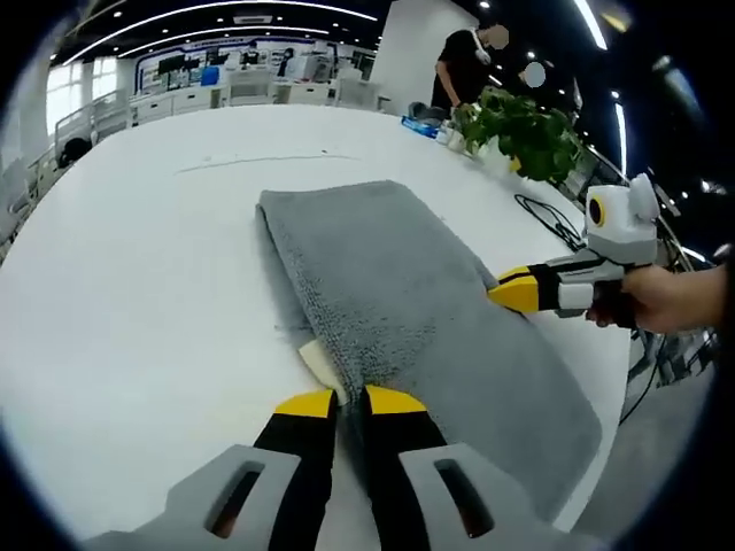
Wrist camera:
Operator: How far into the scene is the potted plant at 524,127, counting from the camera?
Robot: That's 0.422 m.
Operator: The pale tag at 318,359 from the grey towel at 401,299, distance?
Robot: About 0.065 m apart.
Operator: Is the pale tag at 318,359 nearer the camera than the grey towel at 401,299 is? Write 1 for yes and 0 for no.
Robot: 1
Operator: How far away does the point at 496,412 sit from the point where this was shot?
Robot: The depth is 0.116 m.
Operator: How far is the point at 496,412 to the potted plant at 524,127?
Robot: approx 0.650 m
Operator: Of the two, the point at 473,229 and the point at 293,319, which is closest to the camera?
Robot: Should be the point at 293,319.
Operator: Tell me how far into the scene the point at 240,385 sits, measured from the camera.
Robot: Looks like 0.114 m.
